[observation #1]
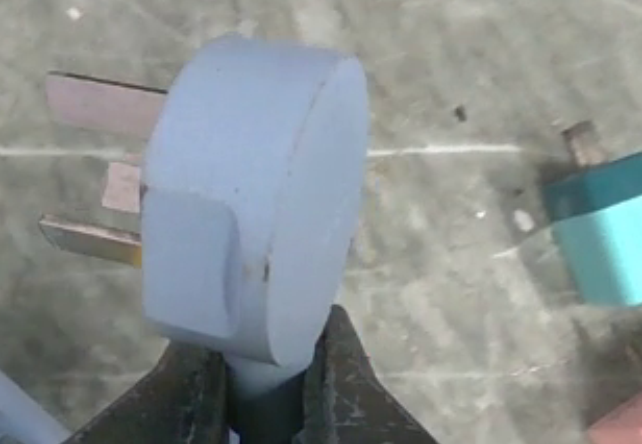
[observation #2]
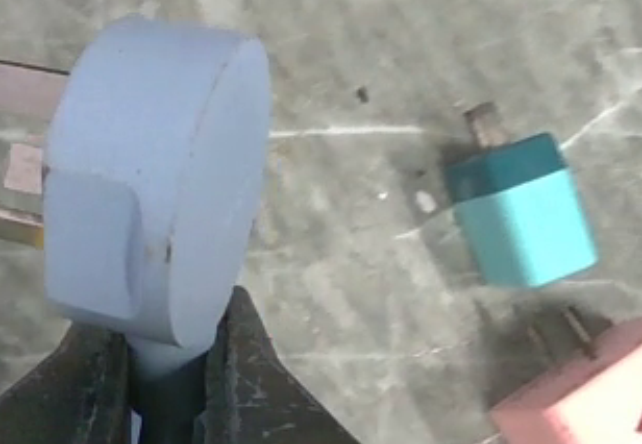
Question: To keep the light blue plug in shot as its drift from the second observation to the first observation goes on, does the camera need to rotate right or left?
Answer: Right.

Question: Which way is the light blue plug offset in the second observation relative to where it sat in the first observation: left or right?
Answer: Left.

